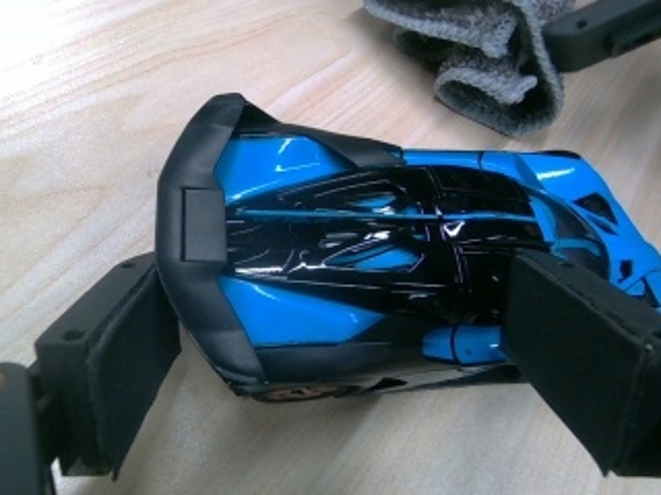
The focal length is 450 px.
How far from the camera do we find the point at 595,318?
70mm

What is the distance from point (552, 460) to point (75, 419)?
121mm

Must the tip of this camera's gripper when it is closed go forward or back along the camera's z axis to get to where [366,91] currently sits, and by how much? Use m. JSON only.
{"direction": "forward", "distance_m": 0.060}

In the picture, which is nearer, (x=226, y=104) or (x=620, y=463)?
(x=620, y=463)

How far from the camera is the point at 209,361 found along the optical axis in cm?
7.9

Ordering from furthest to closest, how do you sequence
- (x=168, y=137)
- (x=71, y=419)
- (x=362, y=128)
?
(x=362, y=128) → (x=168, y=137) → (x=71, y=419)

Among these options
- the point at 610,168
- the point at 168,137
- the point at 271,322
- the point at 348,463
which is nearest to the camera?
the point at 271,322

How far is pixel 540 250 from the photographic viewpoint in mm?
99

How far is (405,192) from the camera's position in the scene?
108 millimetres

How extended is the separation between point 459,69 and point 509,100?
21 millimetres

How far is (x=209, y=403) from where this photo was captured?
0.104 m

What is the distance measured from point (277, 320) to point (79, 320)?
3.6cm

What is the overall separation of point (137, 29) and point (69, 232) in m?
0.084

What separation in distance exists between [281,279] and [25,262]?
2.65 inches

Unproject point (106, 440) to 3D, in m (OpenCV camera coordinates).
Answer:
(-0.033, 0.029, 0.063)

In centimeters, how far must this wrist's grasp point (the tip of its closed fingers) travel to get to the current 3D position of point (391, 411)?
3.8

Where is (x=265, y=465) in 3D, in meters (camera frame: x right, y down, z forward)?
(-0.015, 0.050, 0.102)

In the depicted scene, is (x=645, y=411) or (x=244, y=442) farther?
(x=244, y=442)

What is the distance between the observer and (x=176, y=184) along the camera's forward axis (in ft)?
0.292

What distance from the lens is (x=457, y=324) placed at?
0.308ft

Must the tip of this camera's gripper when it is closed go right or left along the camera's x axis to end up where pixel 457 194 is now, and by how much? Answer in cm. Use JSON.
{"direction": "right", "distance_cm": 2.7}

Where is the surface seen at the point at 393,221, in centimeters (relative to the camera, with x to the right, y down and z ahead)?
(1.4, -0.6, 10.3)

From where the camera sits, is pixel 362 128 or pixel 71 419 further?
pixel 362 128

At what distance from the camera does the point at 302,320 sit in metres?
0.090

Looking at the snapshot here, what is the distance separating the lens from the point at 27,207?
11.2 cm

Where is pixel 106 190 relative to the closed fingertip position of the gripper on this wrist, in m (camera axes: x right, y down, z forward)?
(-0.064, -0.024, 0.007)

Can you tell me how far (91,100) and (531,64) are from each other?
14.9cm
